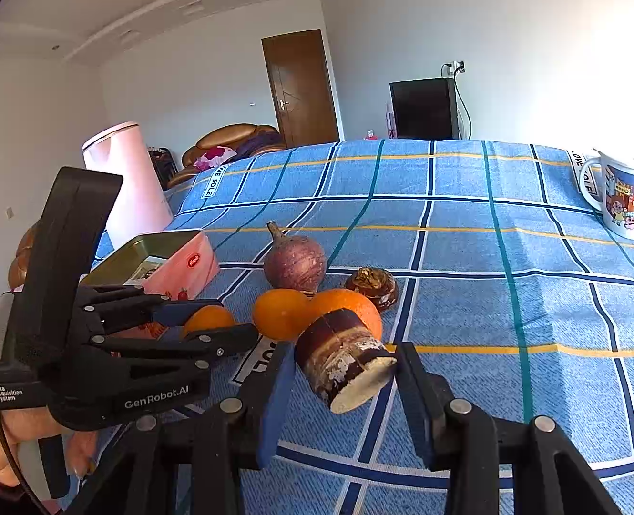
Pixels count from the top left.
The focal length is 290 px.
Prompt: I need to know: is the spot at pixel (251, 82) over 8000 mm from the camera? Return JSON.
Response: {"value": false}

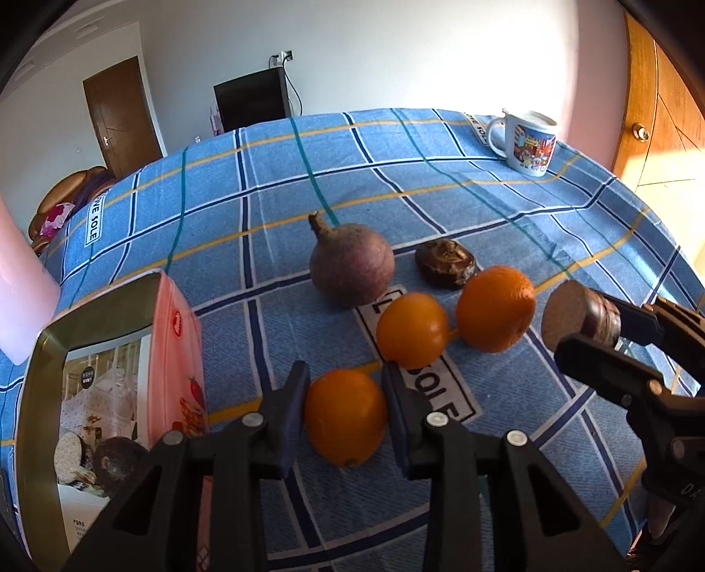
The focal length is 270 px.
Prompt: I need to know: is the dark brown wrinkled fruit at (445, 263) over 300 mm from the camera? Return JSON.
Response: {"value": false}

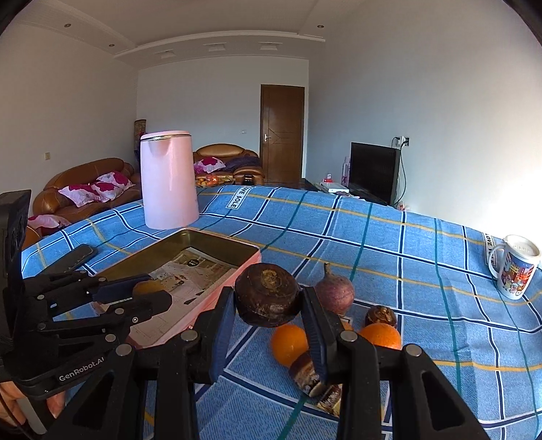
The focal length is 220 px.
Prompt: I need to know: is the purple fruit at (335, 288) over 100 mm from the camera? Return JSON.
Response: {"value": true}

